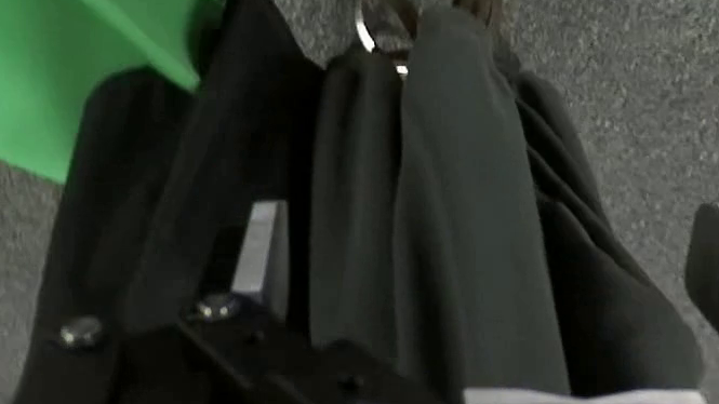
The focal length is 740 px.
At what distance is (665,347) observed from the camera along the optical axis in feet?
1.38

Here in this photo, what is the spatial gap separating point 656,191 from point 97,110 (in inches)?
56.11

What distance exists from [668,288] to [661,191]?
1.100ft

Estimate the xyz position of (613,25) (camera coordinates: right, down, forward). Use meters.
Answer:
(0.508, -0.355, 1.466)

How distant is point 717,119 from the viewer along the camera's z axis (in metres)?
1.62

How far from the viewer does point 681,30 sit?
1.48 meters

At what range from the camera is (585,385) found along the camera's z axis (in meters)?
0.44

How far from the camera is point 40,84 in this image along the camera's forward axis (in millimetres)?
977

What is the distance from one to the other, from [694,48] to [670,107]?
14.3 cm

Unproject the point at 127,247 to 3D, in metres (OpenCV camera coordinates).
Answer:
(-0.173, 0.034, 0.552)

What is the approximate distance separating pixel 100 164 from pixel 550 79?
44.75 inches

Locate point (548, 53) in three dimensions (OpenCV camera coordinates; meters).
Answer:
(0.388, -0.306, 1.505)

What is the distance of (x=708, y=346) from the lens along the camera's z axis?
2093 millimetres

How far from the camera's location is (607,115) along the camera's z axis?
5.257 feet

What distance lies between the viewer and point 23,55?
95.0 centimetres

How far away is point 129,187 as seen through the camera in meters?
0.60
